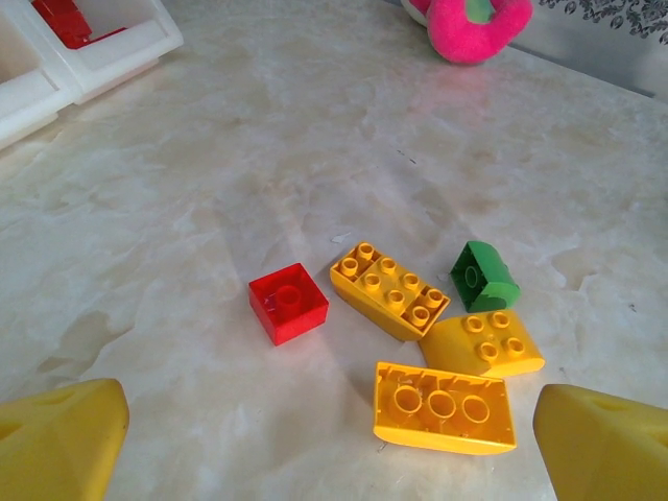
object width the loose red brick at x=287, y=304 ... 3.5cm
proximity winner the loose red brick at x=287, y=304 vs the marbled tabletop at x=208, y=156 ... The loose red brick
distance from the loose red brick at x=287, y=304 to the loose green brick at x=483, y=276 ... 11.2cm
the loose green brick at x=483, y=276 distance to camera ... 23.4cm
